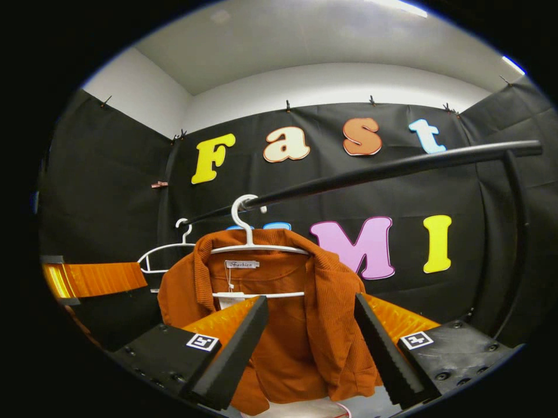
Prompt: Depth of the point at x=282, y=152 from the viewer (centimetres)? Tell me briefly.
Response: In camera coordinates, the point at x=282, y=152 has a depth of 86.9 centimetres.

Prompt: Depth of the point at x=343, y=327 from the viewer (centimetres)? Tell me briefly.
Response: In camera coordinates, the point at x=343, y=327 has a depth of 23.0 centimetres.

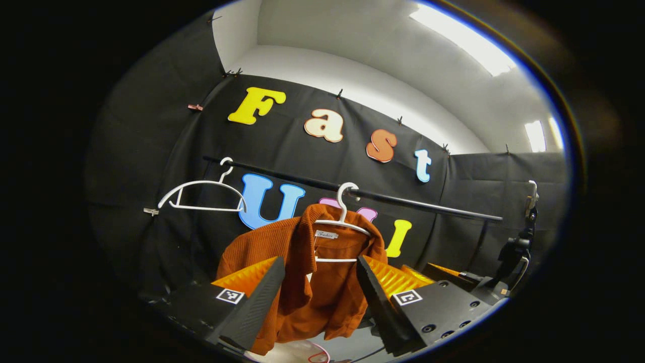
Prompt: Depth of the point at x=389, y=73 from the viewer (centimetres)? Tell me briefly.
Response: In camera coordinates, the point at x=389, y=73 has a depth of 156.5 centimetres.

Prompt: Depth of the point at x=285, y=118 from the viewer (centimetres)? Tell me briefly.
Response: In camera coordinates, the point at x=285, y=118 has a depth of 84.0 centimetres.

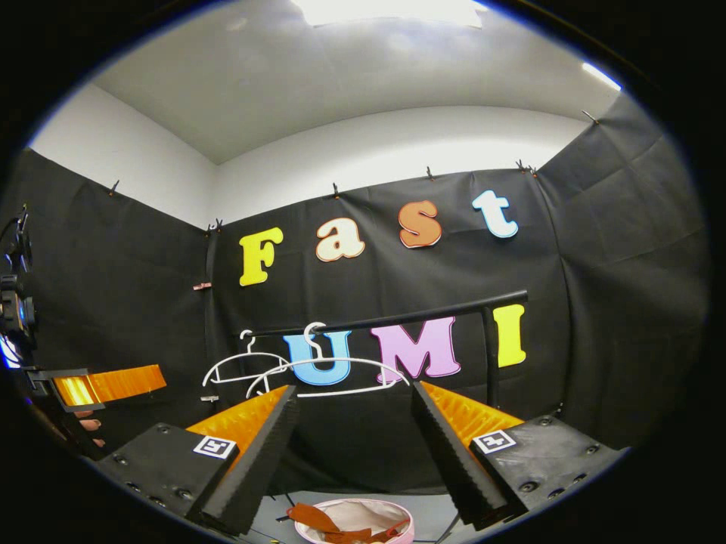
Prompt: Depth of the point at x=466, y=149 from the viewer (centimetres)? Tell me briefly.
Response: In camera coordinates, the point at x=466, y=149 has a depth of 153.1 centimetres.

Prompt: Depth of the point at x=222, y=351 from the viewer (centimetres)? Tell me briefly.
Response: In camera coordinates, the point at x=222, y=351 has a depth of 103.5 centimetres.

